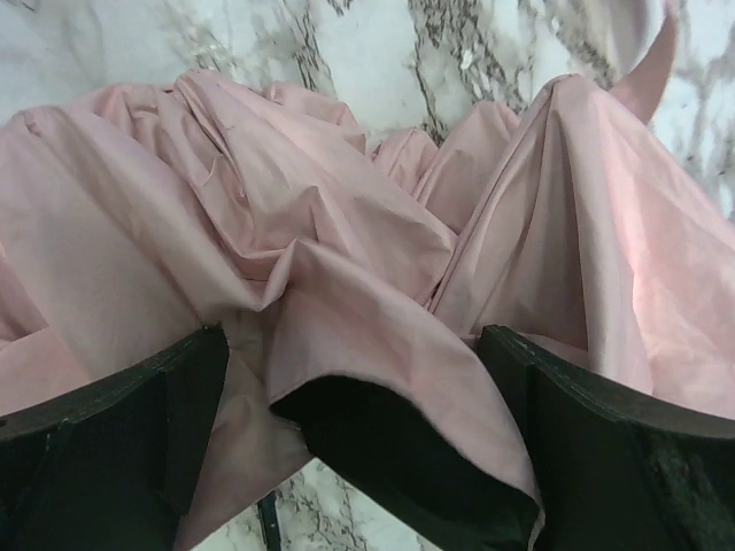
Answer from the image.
(1) Please compute the straight-line distance between point x=116, y=326 and point x=97, y=403. Measure in cm. Digits only.
Solution: 4.0
(2) Is it point x=97, y=403 or point x=116, y=326 that's closer to the camera?
Solution: point x=97, y=403
(3) Estimate the camera's range to point x=124, y=289. Measure in cm. Digits only.
Solution: 12.0
(4) Depth estimate for point x=478, y=170, please. Measure in cm. Digits only.
Solution: 17.0
